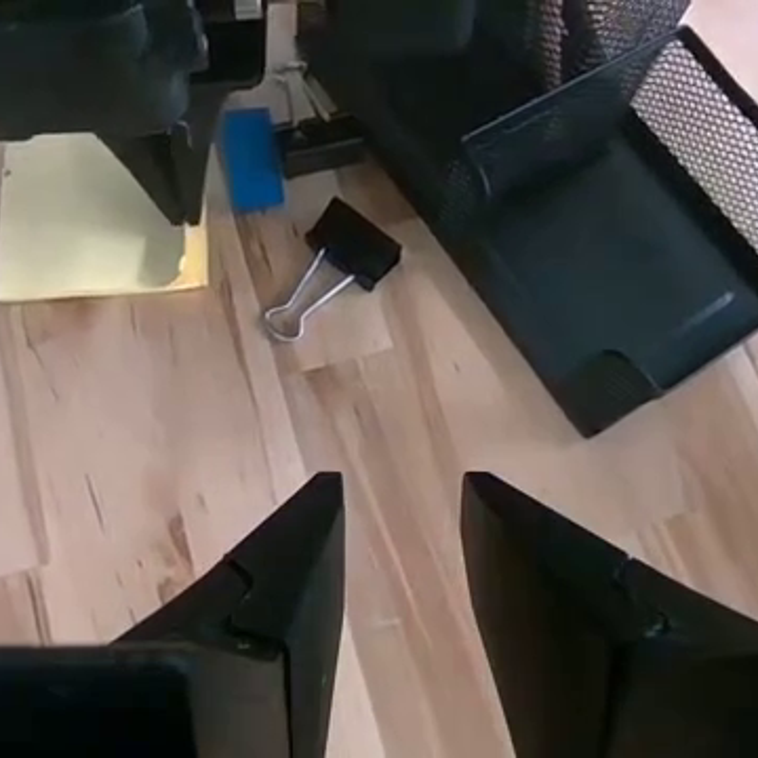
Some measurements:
How far do the fingertips need to slide left or right to match up with the blue block? Give it in centimetres. Positive means left.
4.7

What lateral offset separates the black organizer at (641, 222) from the gripper's fingertips? Give it in centimetres. Count left as positive.
-10.7

How much more must the gripper move forward for its fingers to be level with the blue block? Give it in centimetres.
18.3

In the camera on the hand, the black organizer is how much up or down from the gripper center line? Give it in centimetres. Use signs: + is up.
2.0

